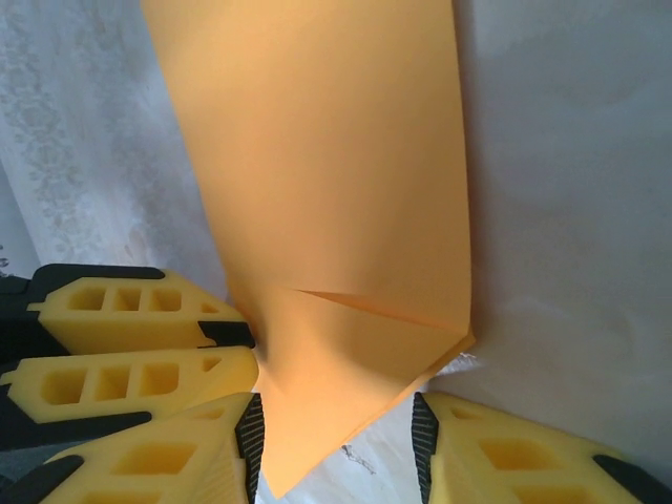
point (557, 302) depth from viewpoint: 6 cm
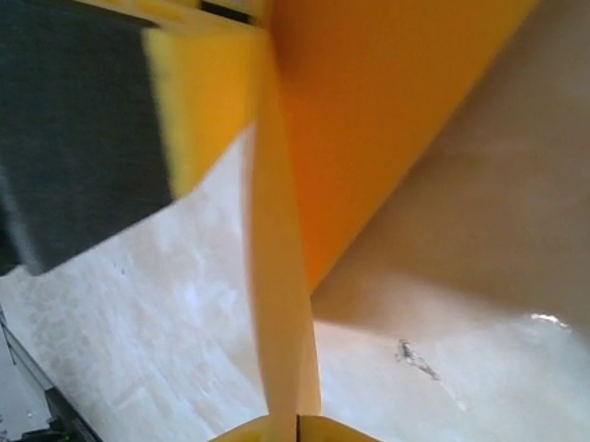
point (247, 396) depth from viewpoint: 20 cm
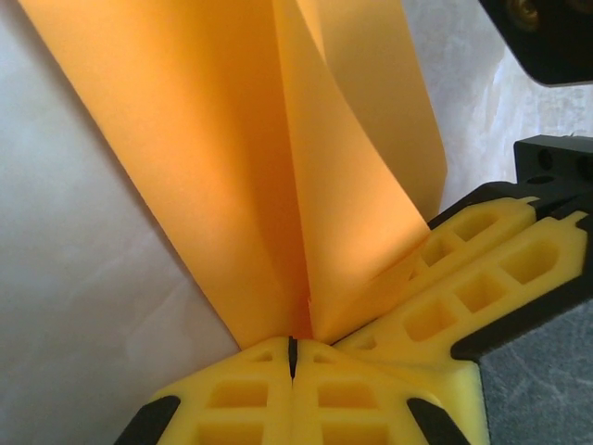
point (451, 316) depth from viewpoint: 7 cm
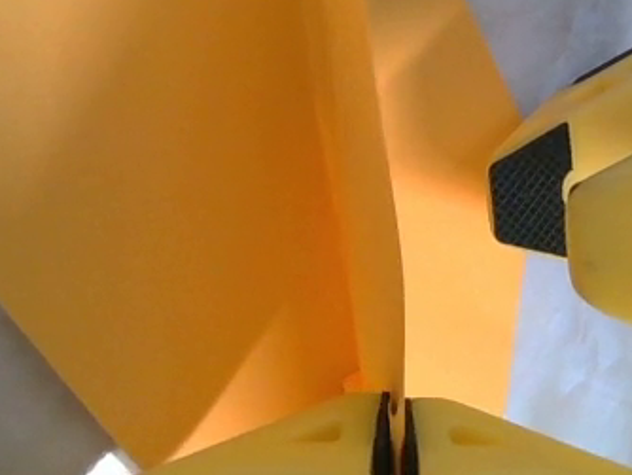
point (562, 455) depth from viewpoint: 8 cm
